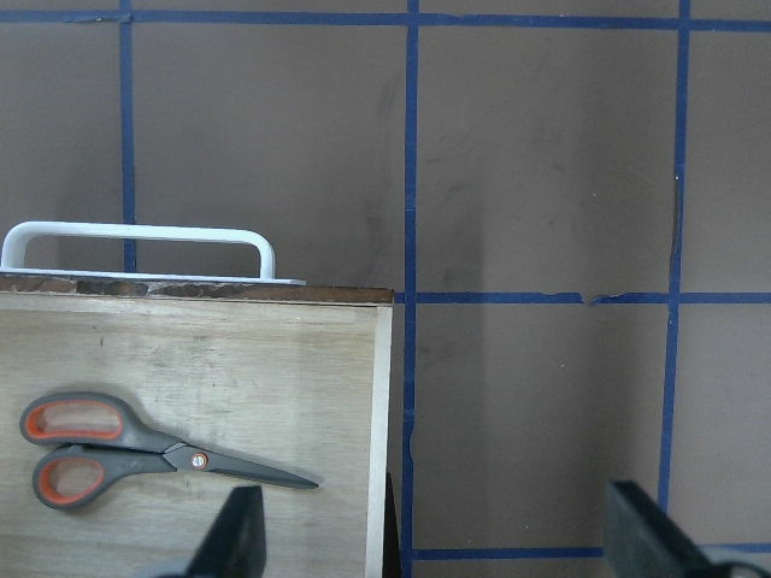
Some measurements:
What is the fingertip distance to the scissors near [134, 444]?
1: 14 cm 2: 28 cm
2
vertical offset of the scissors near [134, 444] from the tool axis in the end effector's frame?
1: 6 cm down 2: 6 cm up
1
